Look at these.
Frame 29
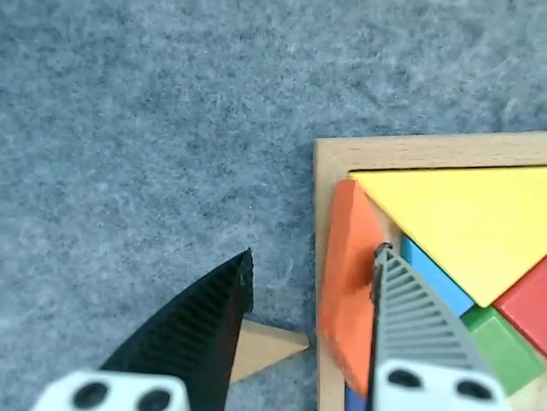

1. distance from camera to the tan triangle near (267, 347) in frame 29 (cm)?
13.9
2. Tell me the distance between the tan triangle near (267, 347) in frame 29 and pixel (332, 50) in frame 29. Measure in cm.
10.3
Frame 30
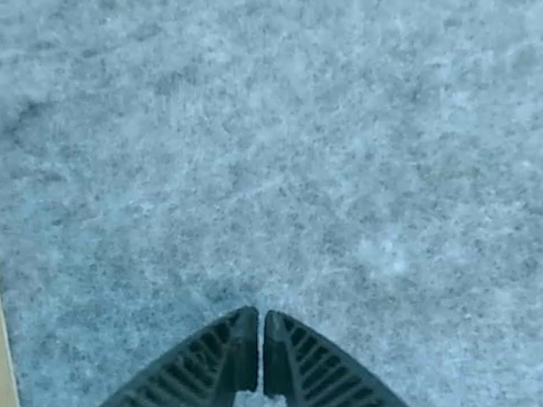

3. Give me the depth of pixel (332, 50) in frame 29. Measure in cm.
12.4
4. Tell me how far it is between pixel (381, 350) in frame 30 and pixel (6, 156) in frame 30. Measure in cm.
12.5
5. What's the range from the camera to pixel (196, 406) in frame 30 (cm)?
9.2
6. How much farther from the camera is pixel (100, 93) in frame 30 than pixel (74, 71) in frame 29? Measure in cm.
3.8
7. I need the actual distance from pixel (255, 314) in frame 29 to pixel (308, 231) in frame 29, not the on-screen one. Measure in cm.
3.8
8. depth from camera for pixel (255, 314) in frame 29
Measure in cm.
14.5
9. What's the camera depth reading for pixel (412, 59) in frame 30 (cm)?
14.8
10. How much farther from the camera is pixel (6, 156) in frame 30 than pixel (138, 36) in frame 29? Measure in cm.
4.1
